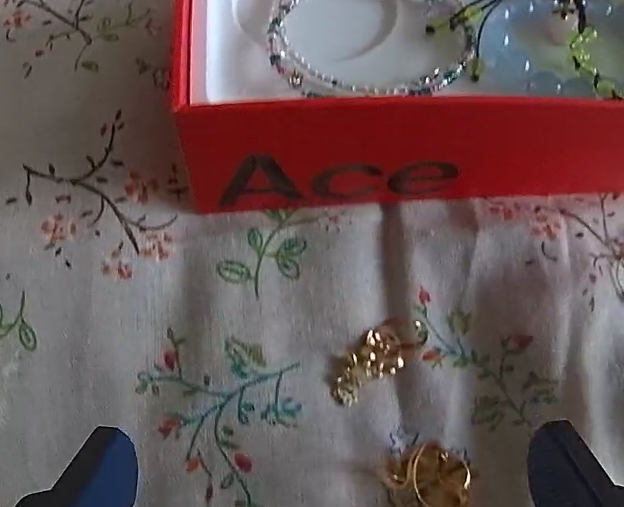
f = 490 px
Measured from the camera, the red box at pixel column 461, row 158 is 0.165 meters away.
Between the point at column 399, row 279 and the point at column 174, row 39, the object deeper in the scene is the point at column 399, row 279.
The depth of the point at column 524, row 21 is 0.168 meters.
From the viewpoint, the point at column 122, row 195 is farther than the point at column 418, row 114 by approximately 0.034 meters.
The point at column 317, row 238 lies at roughly 0.183 meters from the camera.
The camera sees the point at column 235, row 353 at a depth of 0.164 meters.
